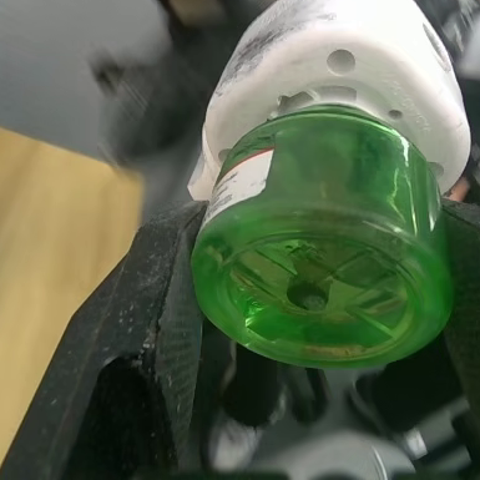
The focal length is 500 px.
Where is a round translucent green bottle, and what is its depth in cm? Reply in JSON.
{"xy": [319, 262], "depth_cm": 7.6}
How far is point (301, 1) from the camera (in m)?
0.104
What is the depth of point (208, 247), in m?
0.076
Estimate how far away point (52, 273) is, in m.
0.358
